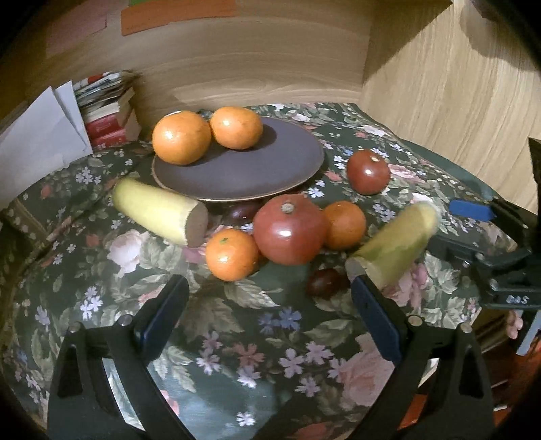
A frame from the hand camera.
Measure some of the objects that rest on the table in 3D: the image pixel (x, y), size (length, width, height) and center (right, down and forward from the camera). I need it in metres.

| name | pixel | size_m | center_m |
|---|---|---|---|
| large red tomato | [289, 229] | [0.039, 0.039, 0.036] | [0.012, 0.011, 0.132] |

